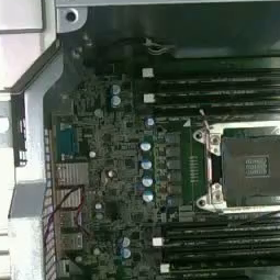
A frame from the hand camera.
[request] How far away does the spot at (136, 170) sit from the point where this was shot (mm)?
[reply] around 357 mm
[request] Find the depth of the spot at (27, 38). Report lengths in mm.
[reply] around 215 mm
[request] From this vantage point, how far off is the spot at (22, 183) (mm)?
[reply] around 222 mm
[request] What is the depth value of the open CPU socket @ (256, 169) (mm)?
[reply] around 357 mm
